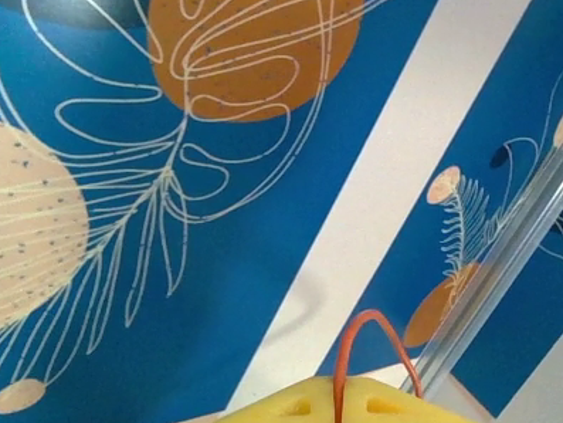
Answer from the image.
closest between pixel (526, 209) and pixel (229, 43):
Pixel (229, 43).
greater camera distance (pixel (440, 202), pixel (97, 278)):
Pixel (440, 202).
pixel (494, 301) distance from lens:
81.8 cm.
point-to-point distance pixel (526, 209)–pixel (185, 268):
52.4 cm.
range to pixel (185, 268):
45.3 cm.
pixel (166, 385) distance from pixel (97, 278):
17.0 cm.
camera range to pixel (166, 385):
53.3 cm.
